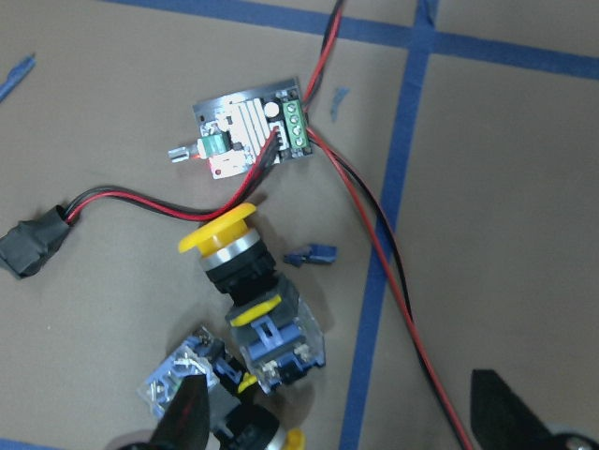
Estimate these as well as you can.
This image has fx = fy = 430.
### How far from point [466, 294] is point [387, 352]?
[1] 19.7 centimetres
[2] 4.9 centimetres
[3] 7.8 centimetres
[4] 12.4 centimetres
[2] 4.9 centimetres

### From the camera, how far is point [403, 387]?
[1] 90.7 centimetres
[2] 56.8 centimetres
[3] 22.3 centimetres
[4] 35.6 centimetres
[3] 22.3 centimetres

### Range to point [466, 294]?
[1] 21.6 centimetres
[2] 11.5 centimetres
[1] 21.6 centimetres

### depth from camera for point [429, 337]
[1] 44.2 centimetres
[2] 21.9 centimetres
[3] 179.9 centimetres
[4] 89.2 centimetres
[2] 21.9 centimetres

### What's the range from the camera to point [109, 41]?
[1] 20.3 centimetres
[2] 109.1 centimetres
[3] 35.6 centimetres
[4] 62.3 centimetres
[1] 20.3 centimetres

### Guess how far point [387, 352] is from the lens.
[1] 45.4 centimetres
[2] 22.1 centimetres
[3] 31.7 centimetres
[2] 22.1 centimetres

